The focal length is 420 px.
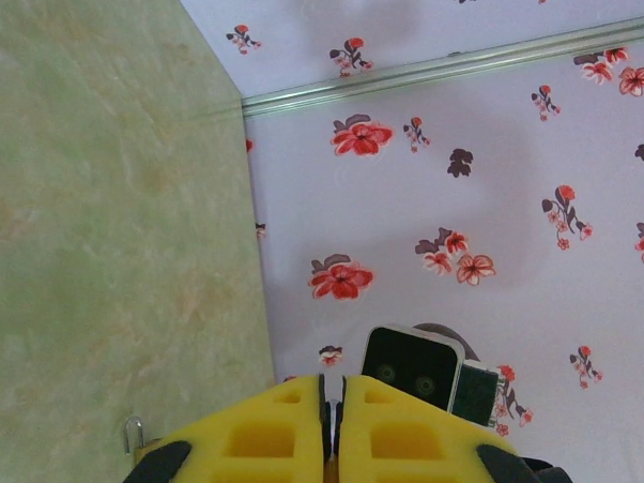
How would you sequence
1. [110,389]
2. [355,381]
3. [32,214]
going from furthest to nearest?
1. [110,389]
2. [32,214]
3. [355,381]

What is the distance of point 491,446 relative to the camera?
0.198 feet

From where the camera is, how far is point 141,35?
43.4 centimetres

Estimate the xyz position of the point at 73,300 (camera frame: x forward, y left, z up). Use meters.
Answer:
(0.275, 0.163, -0.039)

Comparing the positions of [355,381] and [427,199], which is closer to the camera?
[355,381]

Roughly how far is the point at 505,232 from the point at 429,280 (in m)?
0.16

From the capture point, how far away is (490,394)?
18.2cm

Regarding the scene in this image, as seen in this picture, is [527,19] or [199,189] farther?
[527,19]

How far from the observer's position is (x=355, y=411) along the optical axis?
7.2cm

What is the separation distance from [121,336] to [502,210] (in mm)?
670

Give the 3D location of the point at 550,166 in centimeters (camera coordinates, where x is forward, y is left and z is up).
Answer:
(76.4, -42.1, 13.8)

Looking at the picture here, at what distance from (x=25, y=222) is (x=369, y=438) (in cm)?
26.0

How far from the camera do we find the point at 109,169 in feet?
1.11

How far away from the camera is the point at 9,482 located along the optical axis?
0.21m

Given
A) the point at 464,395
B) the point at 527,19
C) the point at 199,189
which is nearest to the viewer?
the point at 464,395

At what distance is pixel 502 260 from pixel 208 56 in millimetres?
602

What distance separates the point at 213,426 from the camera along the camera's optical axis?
2.62 inches

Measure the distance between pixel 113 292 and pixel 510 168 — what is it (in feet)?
2.31

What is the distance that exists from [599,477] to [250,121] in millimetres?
888

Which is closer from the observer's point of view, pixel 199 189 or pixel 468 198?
pixel 199 189

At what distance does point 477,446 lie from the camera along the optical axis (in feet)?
0.20

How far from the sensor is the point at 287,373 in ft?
2.52

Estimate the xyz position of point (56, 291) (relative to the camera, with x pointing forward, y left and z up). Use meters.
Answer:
(0.262, 0.166, -0.031)
